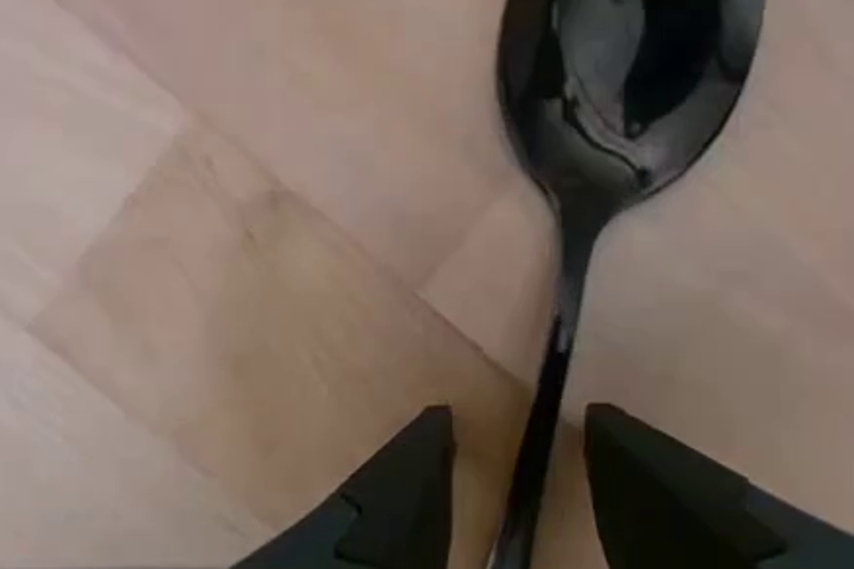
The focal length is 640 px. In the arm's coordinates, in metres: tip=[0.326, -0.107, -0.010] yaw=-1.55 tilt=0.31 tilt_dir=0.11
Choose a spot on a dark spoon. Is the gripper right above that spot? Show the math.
Dark spoon: at (626, 49)
Spot straight below the gripper: (528, 438)
Error right in the image ≈ 0.014 m
Error up in the image ≈ 0.064 m
Image right, in the arm's axes = (cos(yaw), sin(yaw)) = (cos(-1.55), sin(-1.55)) = (0.021, -1.000)
Image up, in the arm's axes = (-sin(yaw), cos(yaw)) = (1.000, 0.021)
Move = error right × image right + error up × image up = 0.014 × (0.021, -1.000) + 0.064 × (1.000, 0.021) = (0.064, -0.013) m
New position = tip + move = (0.326, -0.107) + (0.064, -0.013) = (0.390, -0.120) m
Length of the move = √(0.064² + (-0.013)²) = 0.065 m
Lined up (within 0.02 m)? 0.065 ≥ 0.02, so no
